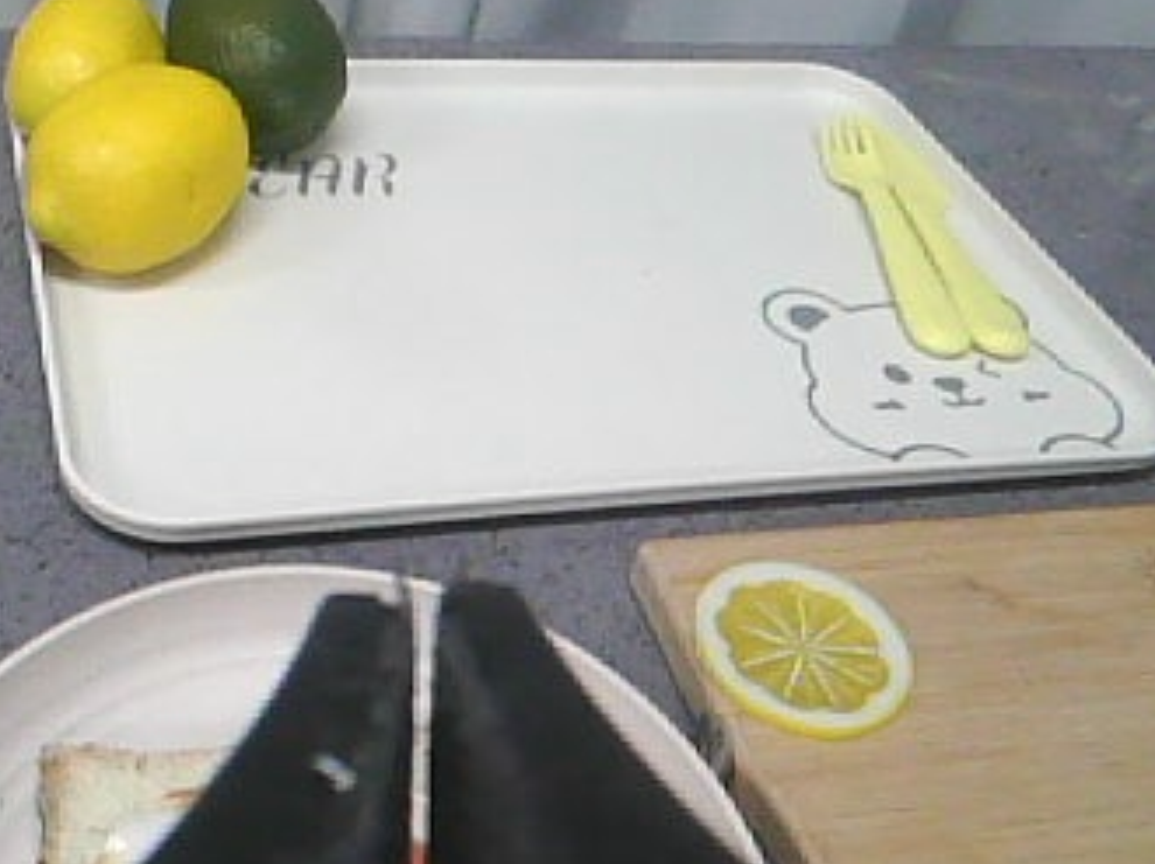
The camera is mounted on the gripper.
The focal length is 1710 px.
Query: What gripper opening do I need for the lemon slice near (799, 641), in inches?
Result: 2.3
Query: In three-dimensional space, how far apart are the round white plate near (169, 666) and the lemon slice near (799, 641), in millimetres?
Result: 166
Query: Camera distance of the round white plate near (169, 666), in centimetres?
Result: 42.9
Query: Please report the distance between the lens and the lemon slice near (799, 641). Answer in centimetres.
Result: 45.8
